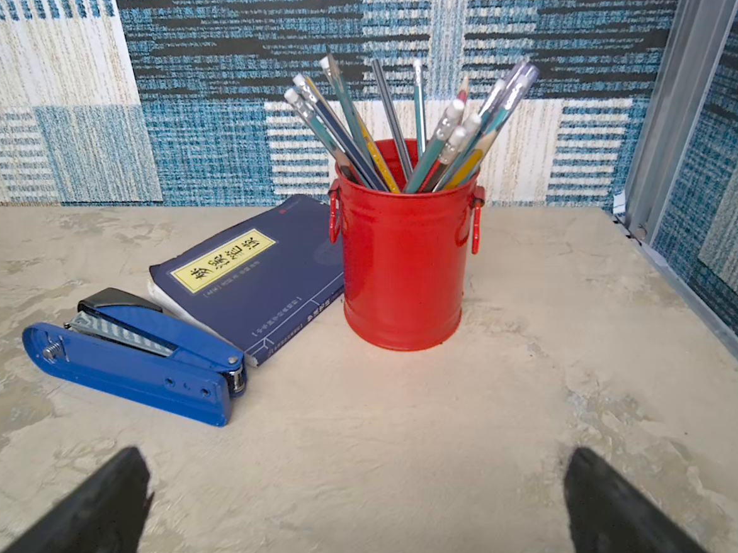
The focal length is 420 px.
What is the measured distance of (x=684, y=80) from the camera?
15.91 inches

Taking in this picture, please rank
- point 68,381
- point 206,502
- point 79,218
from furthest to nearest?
point 79,218, point 68,381, point 206,502

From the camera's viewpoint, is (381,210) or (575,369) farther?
(575,369)

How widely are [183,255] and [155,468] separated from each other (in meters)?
0.17

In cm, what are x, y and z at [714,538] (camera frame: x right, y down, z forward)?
(16.3, 11.5, 21.7)

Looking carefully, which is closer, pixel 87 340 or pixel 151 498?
pixel 151 498

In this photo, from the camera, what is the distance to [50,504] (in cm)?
22.5

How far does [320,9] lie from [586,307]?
1.169 ft

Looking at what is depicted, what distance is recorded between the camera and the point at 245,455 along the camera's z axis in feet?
0.81

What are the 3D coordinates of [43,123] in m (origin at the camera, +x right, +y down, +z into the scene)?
(-0.380, -0.167, 0.469)

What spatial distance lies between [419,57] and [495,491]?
37.2 cm

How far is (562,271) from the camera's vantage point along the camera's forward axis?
382 millimetres

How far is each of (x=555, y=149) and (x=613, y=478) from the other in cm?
45.0

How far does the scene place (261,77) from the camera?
439mm

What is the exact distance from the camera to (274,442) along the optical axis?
9.94 inches

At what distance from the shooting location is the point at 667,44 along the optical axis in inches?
16.17

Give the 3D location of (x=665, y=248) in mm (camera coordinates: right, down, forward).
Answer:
(324, -31, 475)

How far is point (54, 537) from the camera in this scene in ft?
0.23

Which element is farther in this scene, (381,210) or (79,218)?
(79,218)

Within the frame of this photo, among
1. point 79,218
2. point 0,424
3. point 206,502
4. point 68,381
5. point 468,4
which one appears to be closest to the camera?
point 206,502

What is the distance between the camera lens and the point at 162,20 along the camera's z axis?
412mm

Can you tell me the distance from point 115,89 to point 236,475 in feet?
1.38

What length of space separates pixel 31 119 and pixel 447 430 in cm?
54.6
